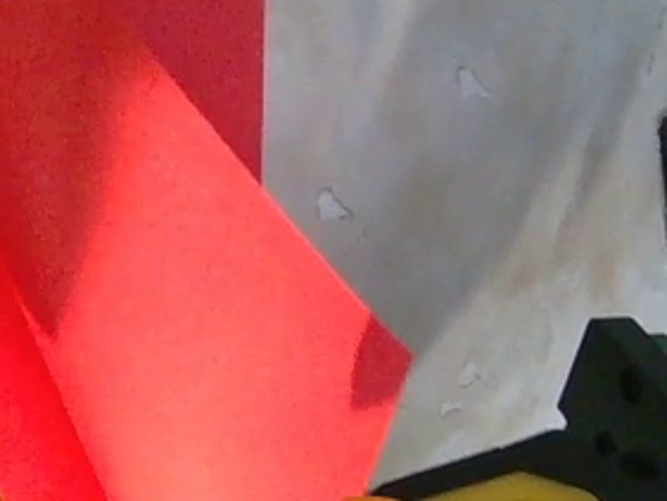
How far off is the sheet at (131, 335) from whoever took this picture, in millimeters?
105 mm.
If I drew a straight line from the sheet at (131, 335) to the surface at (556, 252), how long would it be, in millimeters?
184 mm.
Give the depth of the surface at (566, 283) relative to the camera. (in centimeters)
27.9 cm.
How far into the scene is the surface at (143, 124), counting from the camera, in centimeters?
9.1 cm.
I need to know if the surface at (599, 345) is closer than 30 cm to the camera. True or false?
True.
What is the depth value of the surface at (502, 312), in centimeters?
24.7 cm.
